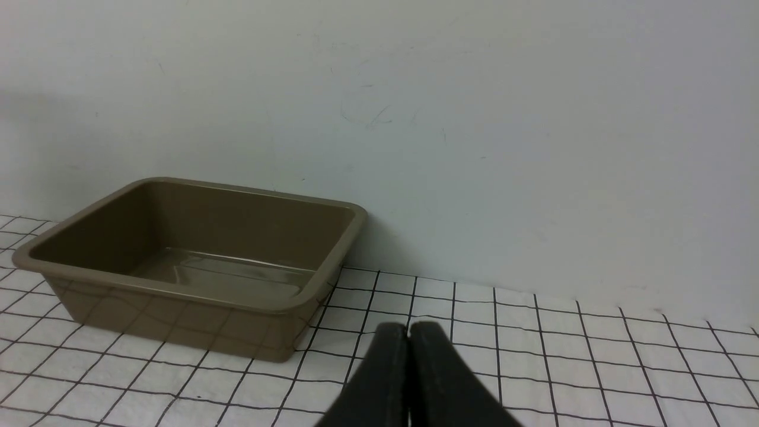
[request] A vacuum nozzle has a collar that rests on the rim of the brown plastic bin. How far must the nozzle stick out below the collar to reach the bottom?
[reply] 10 centimeters
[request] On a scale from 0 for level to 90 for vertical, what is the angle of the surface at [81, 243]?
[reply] 85 deg
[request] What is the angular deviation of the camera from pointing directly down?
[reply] 65 deg
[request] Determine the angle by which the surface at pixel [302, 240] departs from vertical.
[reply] 1 deg
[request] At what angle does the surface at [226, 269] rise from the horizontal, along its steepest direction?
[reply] 0 deg
